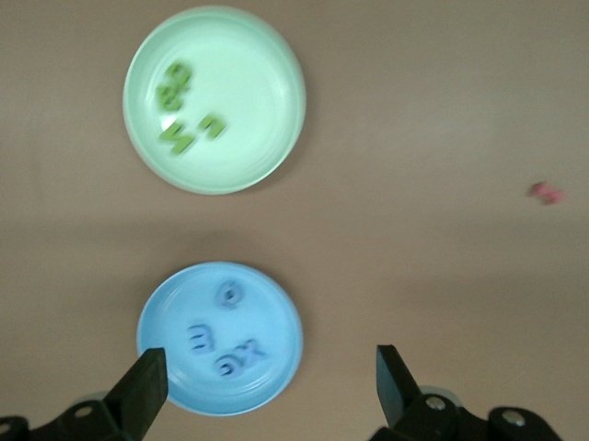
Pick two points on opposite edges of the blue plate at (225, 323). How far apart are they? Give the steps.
Real span: about 19.5 cm
Opposite edges: (180, 272), (264, 403)
Apparent span = sqrt((264 - 180)^2 + (403 - 272)^2) = 156 px
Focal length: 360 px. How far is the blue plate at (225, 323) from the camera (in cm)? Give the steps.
Depth = focal length * real span / apparent span = 360 * 19.5 / 156 = 45.0 cm
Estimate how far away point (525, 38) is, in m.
0.414
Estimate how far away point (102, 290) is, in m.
0.445
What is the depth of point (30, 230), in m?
0.434
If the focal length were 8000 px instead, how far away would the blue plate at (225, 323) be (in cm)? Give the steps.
Depth = focal length * real span / apparent span = 8000 * 19.5 / 156 = 1000.0 cm
